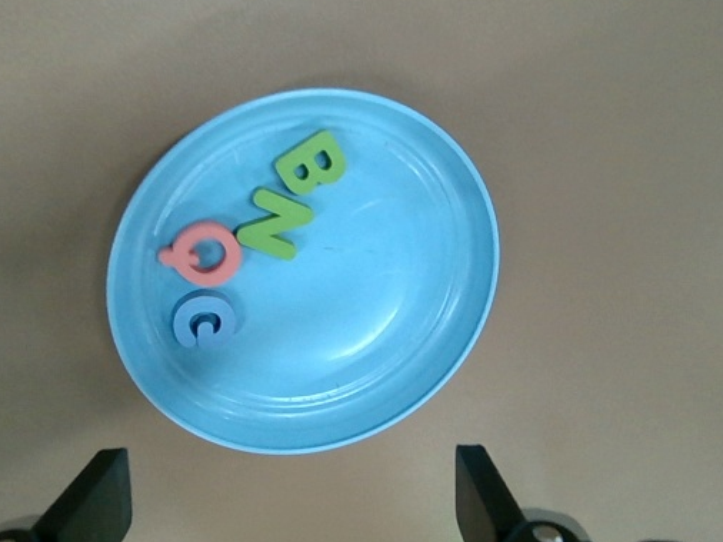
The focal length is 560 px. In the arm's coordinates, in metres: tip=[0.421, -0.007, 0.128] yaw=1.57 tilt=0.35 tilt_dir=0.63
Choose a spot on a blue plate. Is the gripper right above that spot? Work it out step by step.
Blue plate: at (356, 328)
Going straight down, the gripper lands at: (249, 276)
Error right in the picture ≈ 0.057 m
Error up in the picture ≈ -0.040 m
Picture right, in the arm's axes = (cos(yaw), sin(yaw)) = (cos(1.57), sin(1.57)) = (0.001, 1.000)
Picture up, in the arm's axes = (-sin(yaw), cos(yaw)) = (-1.000, 0.001)
Move = error right * picture right + error up * picture up = 0.057 * (0.001, 1.000) + (-0.040) * (-1.000, 0.001) = (0.040, 0.057) m
New position = tip + move = (0.421, -0.007) + (0.040, 0.057) = (0.461, 0.050) m
Length of the move = sqrt(0.040^2 + 0.057^2) = 0.070 m
Lined up (within 0.02 m)? 0.070 >= 0.02, so no
